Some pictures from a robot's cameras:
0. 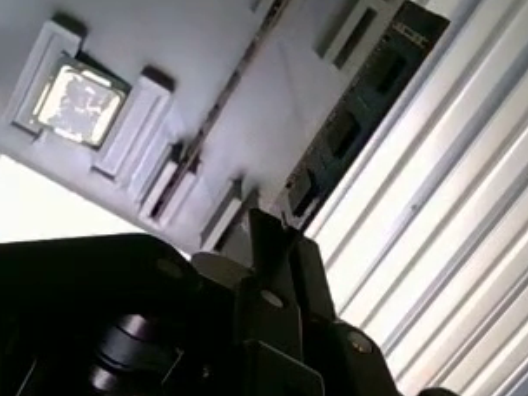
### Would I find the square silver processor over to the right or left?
left

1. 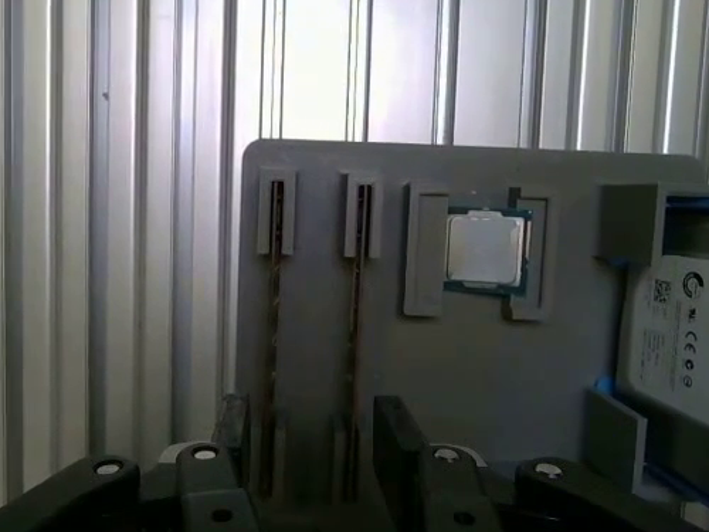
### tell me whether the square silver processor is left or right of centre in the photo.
right

